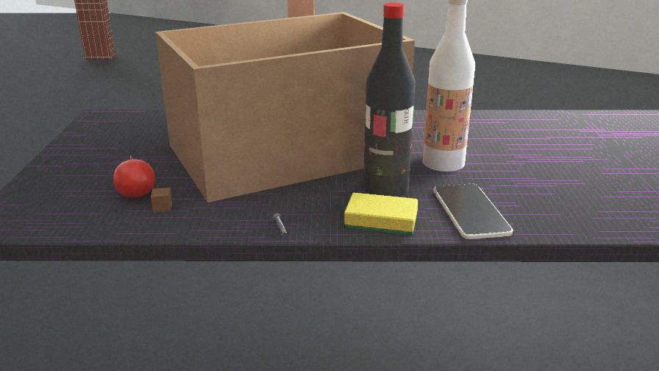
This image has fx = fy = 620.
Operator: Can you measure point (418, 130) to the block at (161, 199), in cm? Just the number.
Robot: 55.7
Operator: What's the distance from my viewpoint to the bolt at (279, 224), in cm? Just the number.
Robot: 92.3
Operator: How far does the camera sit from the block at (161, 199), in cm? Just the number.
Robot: 96.8
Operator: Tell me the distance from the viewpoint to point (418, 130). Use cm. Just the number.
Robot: 127.6
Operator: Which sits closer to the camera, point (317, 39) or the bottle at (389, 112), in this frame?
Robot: bottle at (389, 112)
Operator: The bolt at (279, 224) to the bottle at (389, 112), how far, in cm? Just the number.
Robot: 23.7
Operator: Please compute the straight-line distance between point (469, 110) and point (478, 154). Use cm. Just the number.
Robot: 12.5
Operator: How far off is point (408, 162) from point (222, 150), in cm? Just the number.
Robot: 29.8
